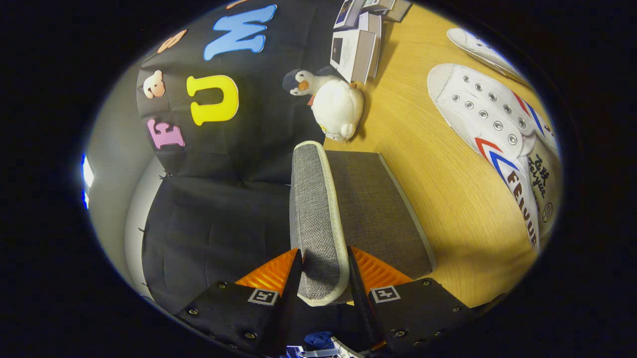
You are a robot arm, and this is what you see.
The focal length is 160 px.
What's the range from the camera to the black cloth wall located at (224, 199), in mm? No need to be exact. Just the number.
957
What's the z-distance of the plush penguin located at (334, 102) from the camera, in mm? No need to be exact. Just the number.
348
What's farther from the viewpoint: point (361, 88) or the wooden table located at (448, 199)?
point (361, 88)
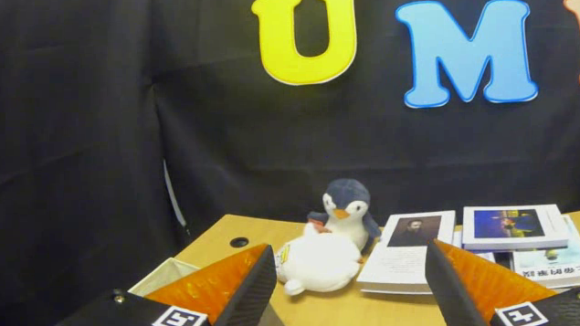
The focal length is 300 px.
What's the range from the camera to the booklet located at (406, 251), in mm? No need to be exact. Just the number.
556
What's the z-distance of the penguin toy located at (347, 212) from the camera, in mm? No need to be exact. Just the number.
629
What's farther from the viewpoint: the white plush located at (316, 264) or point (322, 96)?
point (322, 96)
